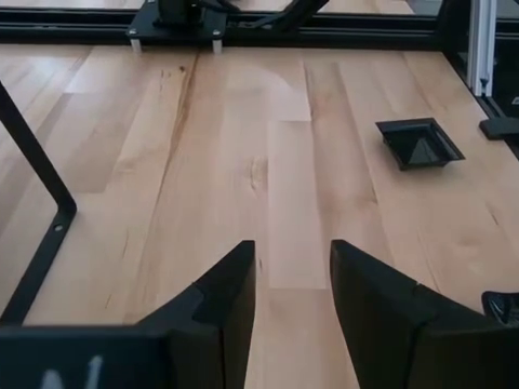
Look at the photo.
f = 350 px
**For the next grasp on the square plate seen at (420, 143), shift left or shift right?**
Right, no doubt.

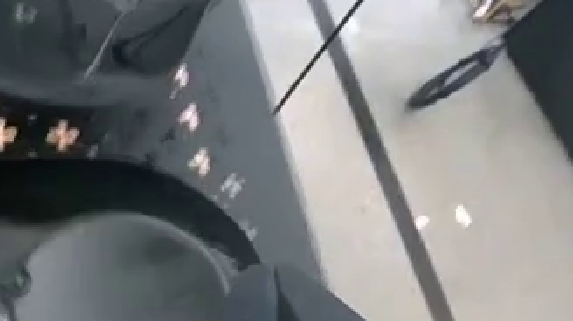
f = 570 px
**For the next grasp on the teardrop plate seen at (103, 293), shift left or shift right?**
Left, no doubt.

